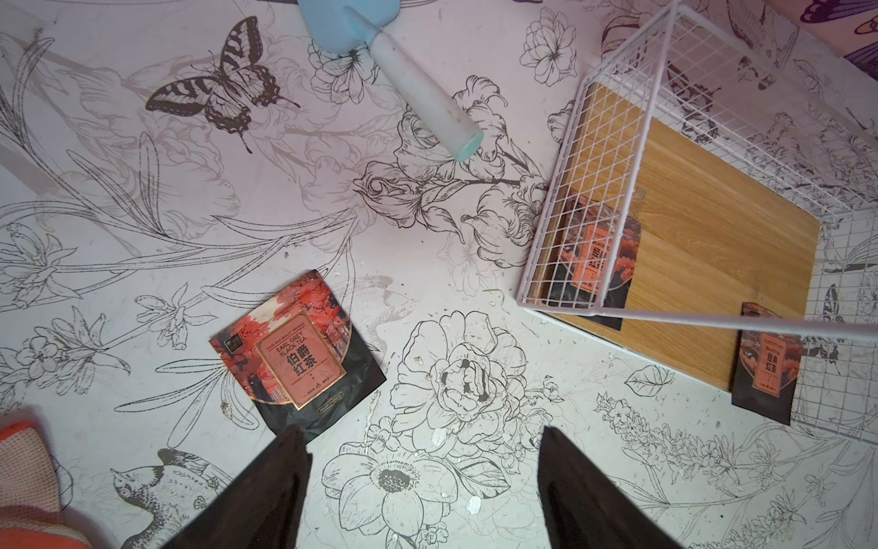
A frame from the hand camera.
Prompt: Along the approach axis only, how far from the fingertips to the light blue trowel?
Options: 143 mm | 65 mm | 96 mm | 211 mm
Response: 211 mm

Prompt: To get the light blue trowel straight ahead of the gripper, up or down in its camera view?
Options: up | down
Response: up

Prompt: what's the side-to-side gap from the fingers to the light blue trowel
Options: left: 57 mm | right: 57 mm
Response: left: 57 mm

